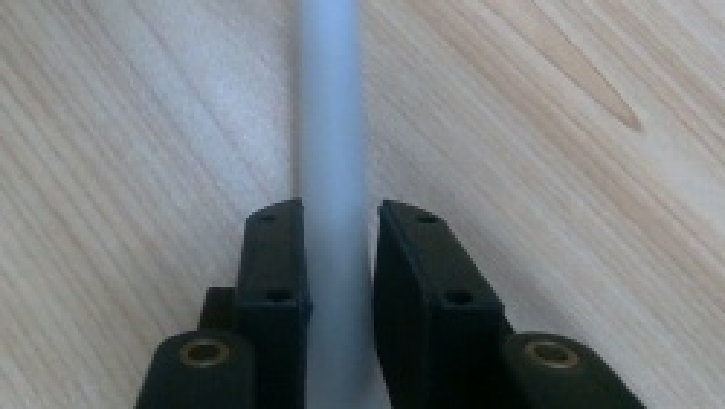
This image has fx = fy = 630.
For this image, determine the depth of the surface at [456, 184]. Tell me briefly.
127 millimeters or so.
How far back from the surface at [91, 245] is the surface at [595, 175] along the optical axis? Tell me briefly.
That's about 30 millimeters.
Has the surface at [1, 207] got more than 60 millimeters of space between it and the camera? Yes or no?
Yes
